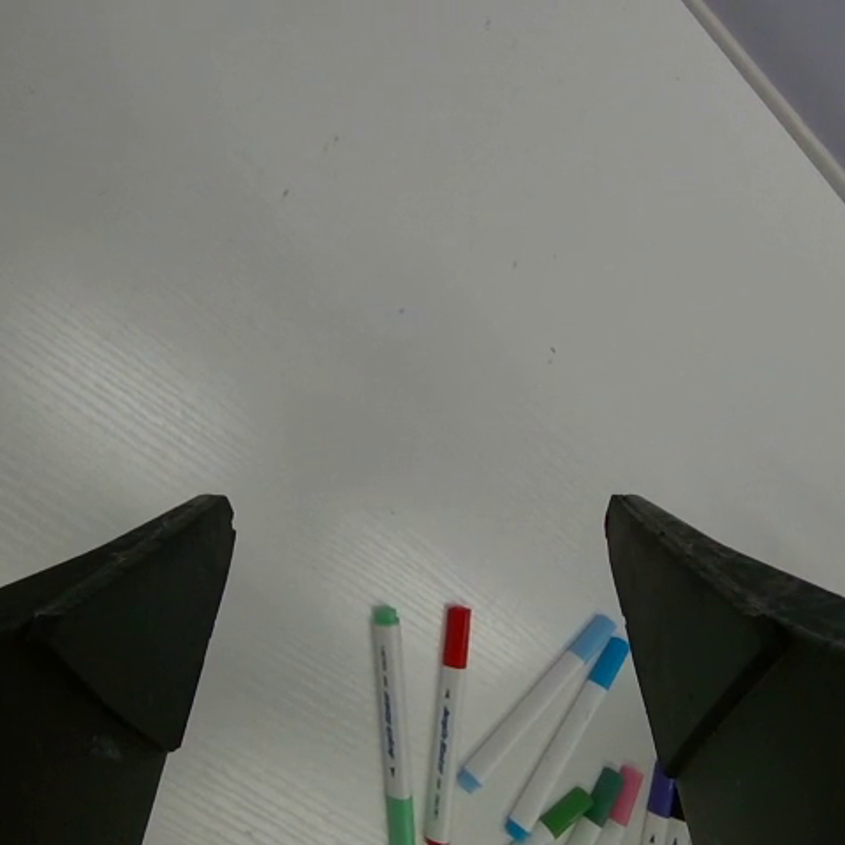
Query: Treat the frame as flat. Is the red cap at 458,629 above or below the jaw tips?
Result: Below
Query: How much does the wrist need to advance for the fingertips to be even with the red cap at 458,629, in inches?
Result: Around 2.5 inches
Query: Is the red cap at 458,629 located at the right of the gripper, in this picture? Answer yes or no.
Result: Yes
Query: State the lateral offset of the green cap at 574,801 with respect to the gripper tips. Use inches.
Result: Right: 3.1 inches
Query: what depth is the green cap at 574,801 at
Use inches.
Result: Around 14.9 inches
